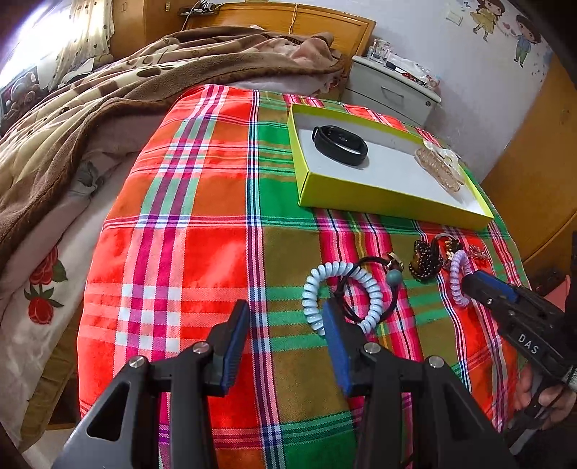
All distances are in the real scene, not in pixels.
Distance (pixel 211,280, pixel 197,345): 57 mm
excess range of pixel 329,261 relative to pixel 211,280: 25 mm
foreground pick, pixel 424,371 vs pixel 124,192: Pixel 424,371
